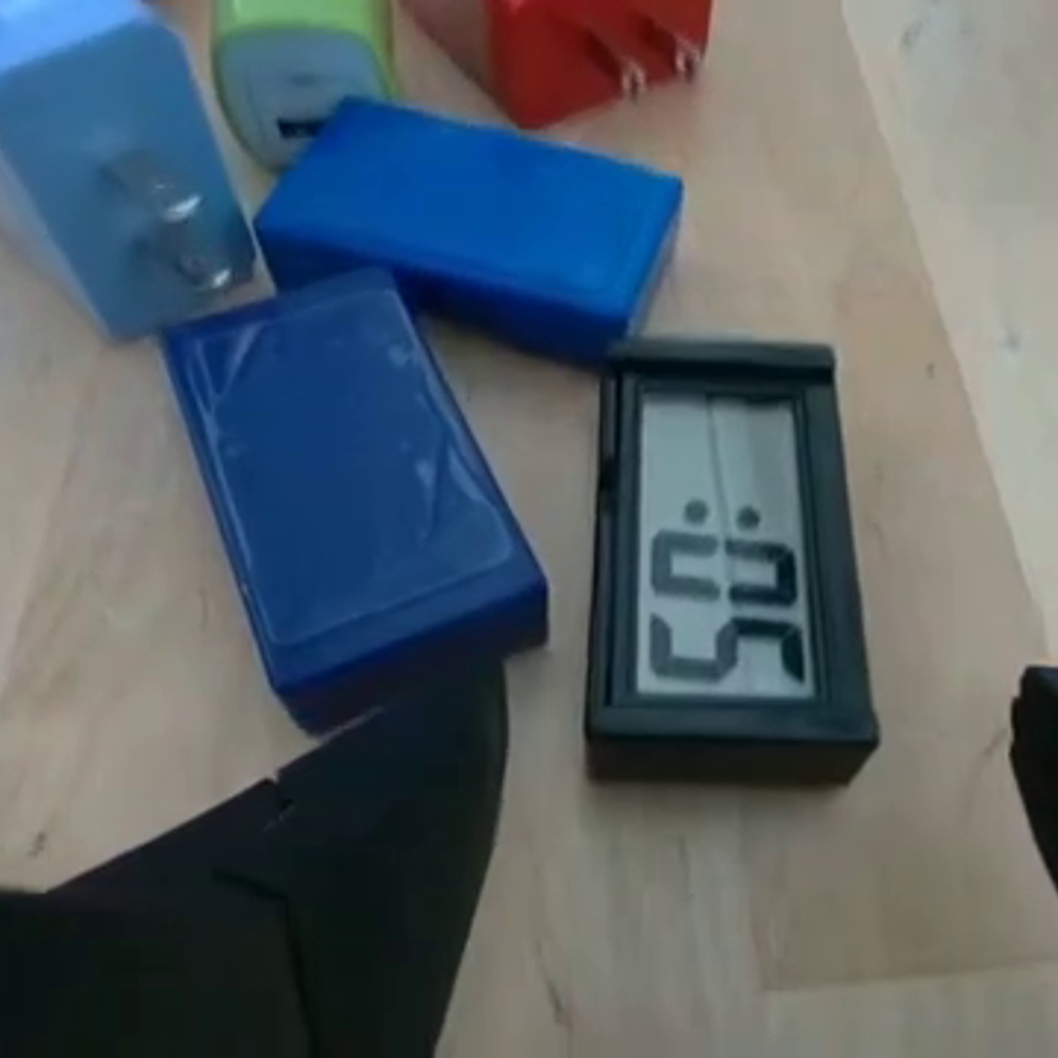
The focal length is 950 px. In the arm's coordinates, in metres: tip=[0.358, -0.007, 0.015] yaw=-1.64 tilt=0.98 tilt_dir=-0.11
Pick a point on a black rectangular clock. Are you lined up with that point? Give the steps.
Black rectangular clock: at (727, 656)
Going straight down, the gripper lands at: (748, 715)
Offset right in the image ~ -0.003 m
Offset up in the image ~ 0.008 m
Image right, in the arm's axes = (cos(yaw), sin(yaw)) = (cos(-1.64), sin(-1.64)) = (-0.069, -0.998)
Image up, in the arm's axes = (-sin(yaw), cos(yaw)) = (0.998, -0.069)
Move = offset right * image right + offset up * image up = -0.003 * (-0.069, -0.998) + 0.008 * (0.998, -0.069) = (0.008, 0.002) m
Target = tip + move = (0.358, -0.007) + (0.008, 0.002) = (0.366, -0.005) m
Length of the move = sqrt(0.008**2 + 0.002**2) = 0.008 m
Lined up (within 0.02 m)? 0.008 < 0.02, so yes
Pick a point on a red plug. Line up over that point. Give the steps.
Red plug: at (562, 57)
Going straight down, the gripper lands at: (748, 715)
Offset right in the image ~ -0.030 m
Offset up in the image ~ 0.128 m
Image right, in the arm's axes = (cos(yaw), sin(yaw)) = (cos(-1.64), sin(-1.64)) = (-0.069, -0.998)
Image up, in the arm's axes = (-sin(yaw), cos(yaw)) = (0.998, -0.069)
Move = offset right * image right + offset up * image up = -0.030 * (-0.069, -0.998) + 0.128 * (0.998, -0.069) = (0.130, 0.021) m
Target = tip + move = (0.358, -0.007) + (0.130, 0.021) = (0.488, 0.014) m
Length of the move = sqrt(0.130**2 + 0.021**2) = 0.132 m
Lined up already (within 0.02 m)? 0.132 >= 0.02, so no
